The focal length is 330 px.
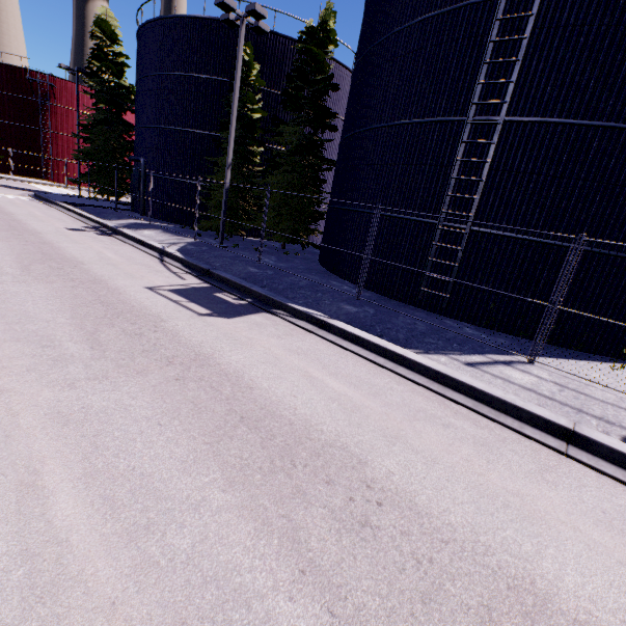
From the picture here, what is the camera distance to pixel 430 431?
4.84 metres

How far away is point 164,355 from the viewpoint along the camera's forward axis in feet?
18.2

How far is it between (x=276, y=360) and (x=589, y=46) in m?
11.1

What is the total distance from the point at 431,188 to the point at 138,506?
446 inches

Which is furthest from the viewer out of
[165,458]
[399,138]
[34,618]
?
[399,138]

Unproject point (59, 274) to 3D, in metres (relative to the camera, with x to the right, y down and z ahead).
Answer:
(-6.54, -0.99, 8.59)

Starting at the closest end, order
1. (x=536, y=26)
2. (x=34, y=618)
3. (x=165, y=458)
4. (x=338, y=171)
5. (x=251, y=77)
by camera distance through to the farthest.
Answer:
1. (x=34, y=618)
2. (x=165, y=458)
3. (x=536, y=26)
4. (x=338, y=171)
5. (x=251, y=77)

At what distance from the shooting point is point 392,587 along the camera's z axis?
2673mm

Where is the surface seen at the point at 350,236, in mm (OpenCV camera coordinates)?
(1588, -3255, 14034)

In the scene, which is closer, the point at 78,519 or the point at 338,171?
the point at 78,519

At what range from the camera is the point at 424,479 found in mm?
3890

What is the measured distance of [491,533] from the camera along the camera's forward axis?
3338 millimetres

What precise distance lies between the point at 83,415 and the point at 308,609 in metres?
3.16

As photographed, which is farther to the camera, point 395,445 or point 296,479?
point 395,445

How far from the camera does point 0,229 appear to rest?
40.2ft

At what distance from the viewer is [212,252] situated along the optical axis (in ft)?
49.9

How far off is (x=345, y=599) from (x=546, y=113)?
11.7m

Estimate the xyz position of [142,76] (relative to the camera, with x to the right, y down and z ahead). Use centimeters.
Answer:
(-1160, -1615, 2255)

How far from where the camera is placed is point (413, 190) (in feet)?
37.4

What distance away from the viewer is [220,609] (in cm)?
232

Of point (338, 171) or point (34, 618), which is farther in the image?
point (338, 171)

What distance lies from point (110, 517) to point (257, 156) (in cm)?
2190

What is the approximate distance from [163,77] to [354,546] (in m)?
27.0
